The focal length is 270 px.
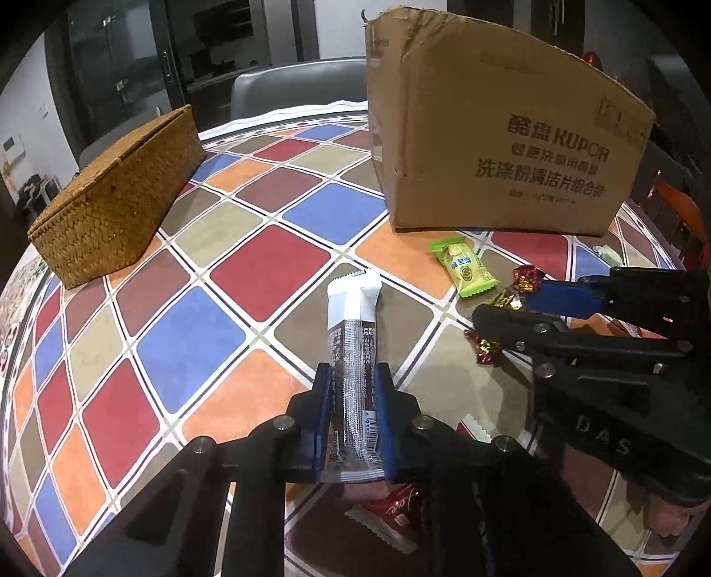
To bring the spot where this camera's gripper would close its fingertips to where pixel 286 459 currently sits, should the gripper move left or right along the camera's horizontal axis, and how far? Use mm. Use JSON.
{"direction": "left", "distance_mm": 18}

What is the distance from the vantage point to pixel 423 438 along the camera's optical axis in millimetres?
69

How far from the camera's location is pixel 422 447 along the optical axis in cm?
6.8

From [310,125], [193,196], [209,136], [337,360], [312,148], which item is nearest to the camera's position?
[337,360]

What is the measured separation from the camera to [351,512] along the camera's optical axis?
84 mm

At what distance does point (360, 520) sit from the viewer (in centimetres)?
8.3

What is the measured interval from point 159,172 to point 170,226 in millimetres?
71

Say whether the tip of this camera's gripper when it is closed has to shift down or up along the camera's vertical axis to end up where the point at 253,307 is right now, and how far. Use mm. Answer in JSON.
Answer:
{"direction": "up", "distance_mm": 31}

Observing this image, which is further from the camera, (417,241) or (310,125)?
(310,125)

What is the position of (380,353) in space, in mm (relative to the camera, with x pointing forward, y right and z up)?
(136, 14, -26)

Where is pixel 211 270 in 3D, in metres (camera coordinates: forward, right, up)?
(0.178, -0.102, 0.023)

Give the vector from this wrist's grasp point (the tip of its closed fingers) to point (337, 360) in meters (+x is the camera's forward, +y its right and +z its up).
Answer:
(-0.015, -0.006, 0.010)

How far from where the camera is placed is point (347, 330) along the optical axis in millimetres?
121

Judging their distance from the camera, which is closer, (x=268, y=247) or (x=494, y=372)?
(x=494, y=372)

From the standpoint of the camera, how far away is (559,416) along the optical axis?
52 millimetres

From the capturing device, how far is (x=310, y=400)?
9.0 centimetres

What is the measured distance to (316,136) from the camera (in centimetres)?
32.8

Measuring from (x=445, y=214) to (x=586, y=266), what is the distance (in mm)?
136

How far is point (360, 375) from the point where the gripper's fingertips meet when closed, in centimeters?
2.4

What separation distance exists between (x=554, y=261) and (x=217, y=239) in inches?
10.54

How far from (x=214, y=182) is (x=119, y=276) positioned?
152 millimetres

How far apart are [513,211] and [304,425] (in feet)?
0.632

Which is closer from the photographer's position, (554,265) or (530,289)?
(530,289)

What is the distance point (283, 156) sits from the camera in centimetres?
28.9

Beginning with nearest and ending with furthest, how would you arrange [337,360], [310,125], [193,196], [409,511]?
[409,511]
[337,360]
[193,196]
[310,125]

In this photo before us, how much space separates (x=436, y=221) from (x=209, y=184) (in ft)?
0.829

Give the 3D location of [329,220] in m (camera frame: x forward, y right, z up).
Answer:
(0.202, -0.018, 0.062)
